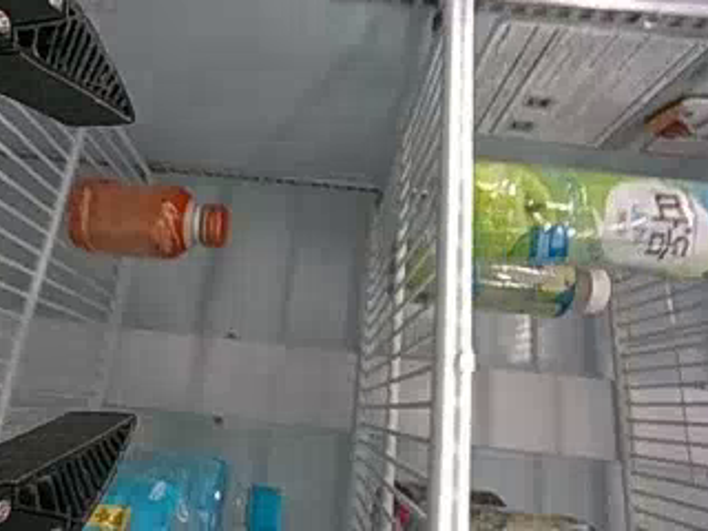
Measured across, the bottle near (131, 220) comes to 5.7 centimeters.
Along its longest axis, the bottle near (131, 220) measures 13.0 centimeters.
From where the picture was taken, the bottle near (131, 220) is about 39.0 centimeters away.
